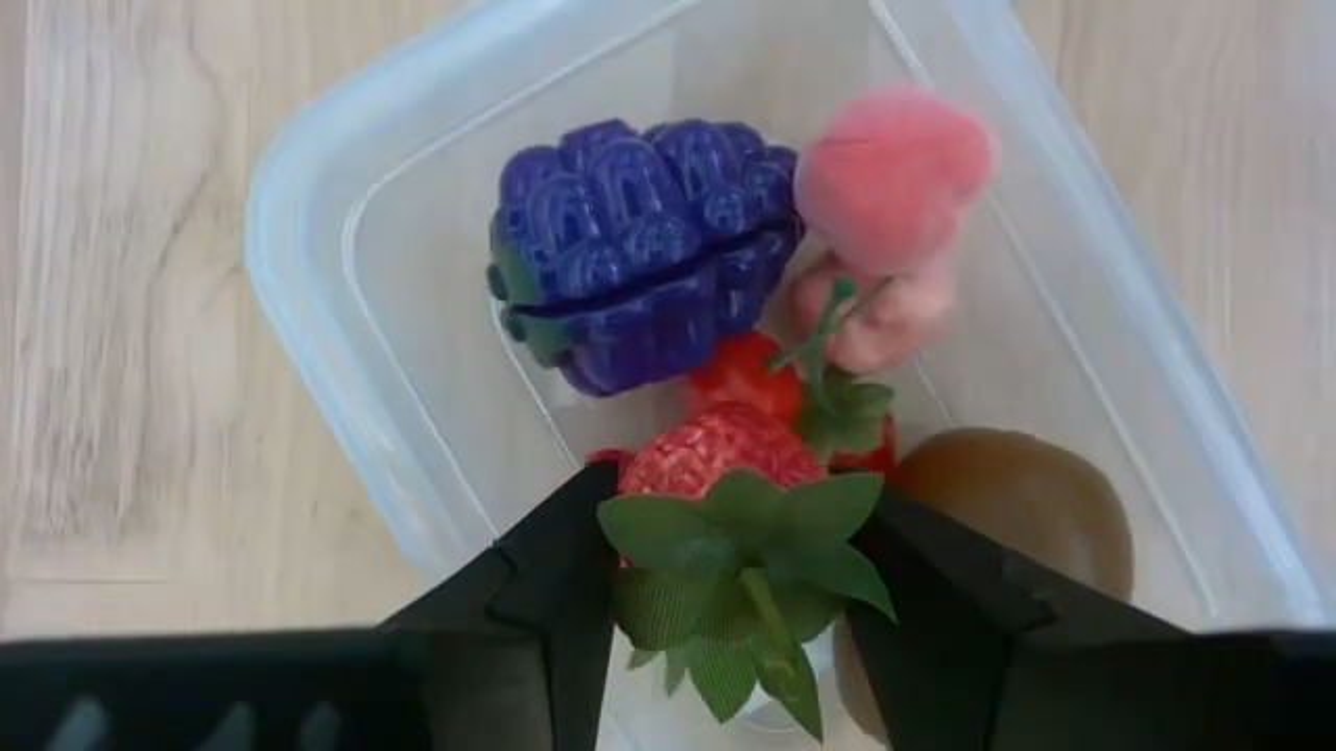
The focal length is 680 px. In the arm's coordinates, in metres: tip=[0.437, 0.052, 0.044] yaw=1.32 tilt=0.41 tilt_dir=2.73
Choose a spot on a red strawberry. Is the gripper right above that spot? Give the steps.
Red strawberry: at (731, 439)
Spot straight below the gripper: (735, 499)
Error right in the picture ≈ -0.003 m
Error up in the picture ≈ 0.009 m
Picture right, in the arm's axes = (cos(yaw), sin(yaw)) = (cos(1.32), sin(1.32)) = (0.248, 0.969)
Picture up, in the arm's axes = (-sin(yaw), cos(yaw)) = (-0.969, 0.248)
Move = error right * picture right + error up * picture up = -0.003 * (0.248, 0.969) + 0.009 * (-0.969, 0.248) = (-0.009, -0.001) m
Goal = tip + move = (0.437, 0.052) + (-0.009, -0.001) = (0.428, 0.051) m
Distance to move = sqrt((-0.009)^2 + (-0.001)^2) = 0.009 m
Lined up (within 0.02 m)? 0.009 < 0.02, so yes
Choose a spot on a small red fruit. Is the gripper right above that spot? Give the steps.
Small red fruit: at (735, 378)
Spot straight below the gripper: (735, 499)
Error right in the picture ≈ 0.003 m
Error up in the picture ≈ 0.020 m
Picture right, in the arm's axes = (cos(yaw), sin(yaw)) = (cos(1.32), sin(1.32)) = (0.248, 0.969)
Picture up, in the arm's axes = (-sin(yaw), cos(yaw)) = (-0.969, 0.248)
Move = error right * picture right + error up * picture up = 0.003 * (0.248, 0.969) + 0.020 * (-0.969, 0.248) = (-0.019, 0.008) m
Goal = tip + move = (0.437, 0.052) + (-0.019, 0.008) = (0.418, 0.060) m
Distance to move = sqrt((-0.019)^2 + 0.008^2) = 0.021 m
Lined up (within 0.02 m)? 0.021 >= 0.02, so no
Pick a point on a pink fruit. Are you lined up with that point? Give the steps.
Pink fruit: at (898, 163)
Spot straight below the gripper: (735, 499)
Error right in the picture ≈ 0.025 m
Error up in the picture ≈ 0.054 m
Picture right, in the arm's axes = (cos(yaw), sin(yaw)) = (cos(1.32), sin(1.32)) = (0.248, 0.969)
Picture up, in the arm's axes = (-sin(yaw), cos(yaw)) = (-0.969, 0.248)
Move = error right * picture right + error up * picture up = 0.025 * (0.248, 0.969) + 0.054 * (-0.969, 0.248) = (-0.046, 0.038) m
Goal = tip + move = (0.437, 0.052) + (-0.046, 0.038) = (0.391, 0.090) m
Distance to move = sqrt((-0.046)^2 + 0.038^2) = 0.060 m
Lined up (within 0.02 m)? 0.060 >= 0.02, so no
